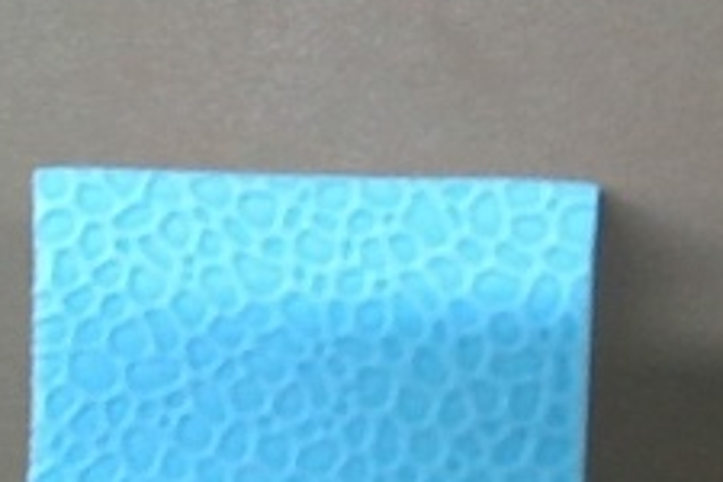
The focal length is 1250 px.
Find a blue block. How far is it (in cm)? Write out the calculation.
Location: (313, 383)
Endpoints: (32, 463), (581, 478)
Apparent span = sqrt((581 - 32)^2 + (478 - 463)^2) = 549 px
Actual span: about 5.8 cm
Depth = focal length * actual span / apparent span = 1250 * 5.8 / 549 = 13.2 cm
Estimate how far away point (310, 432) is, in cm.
12.7
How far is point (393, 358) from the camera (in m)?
0.12
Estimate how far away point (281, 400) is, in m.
0.13
